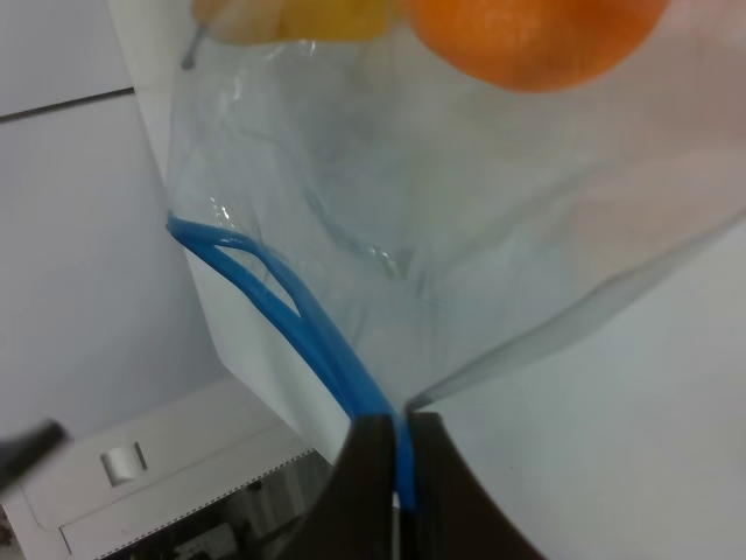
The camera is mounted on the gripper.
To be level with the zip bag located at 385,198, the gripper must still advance 21 cm.
